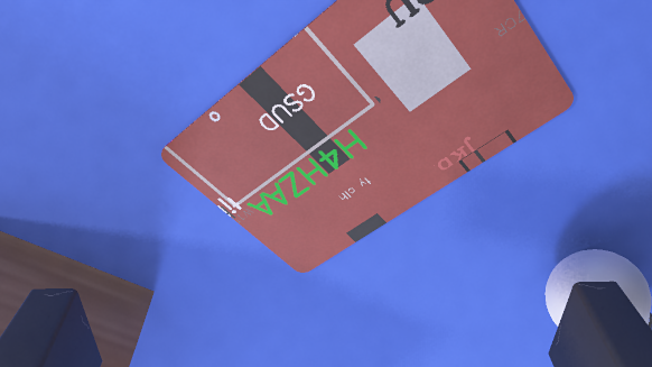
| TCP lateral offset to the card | Right 1.1 centimeters. |
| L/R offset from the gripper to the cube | Left 7.6 centimeters. |
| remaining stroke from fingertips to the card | 5.2 centimeters. |
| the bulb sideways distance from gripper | Right 7.0 centimeters. |
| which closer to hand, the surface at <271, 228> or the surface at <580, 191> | The surface at <271, 228>. |
